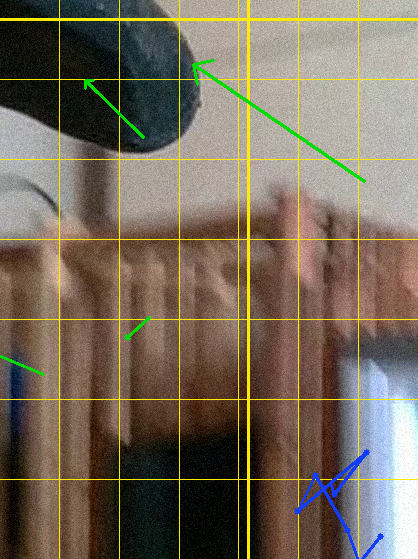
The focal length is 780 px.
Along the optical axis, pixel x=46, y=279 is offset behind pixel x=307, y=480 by 0.093 metres.
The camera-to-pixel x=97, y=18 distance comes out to 0.070 metres.
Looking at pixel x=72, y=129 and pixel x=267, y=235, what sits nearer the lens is pixel x=72, y=129.
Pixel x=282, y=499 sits 0.434 metres from the camera.
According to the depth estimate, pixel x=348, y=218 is 0.530 metres from the camera.
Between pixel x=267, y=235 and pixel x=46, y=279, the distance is 0.179 metres.
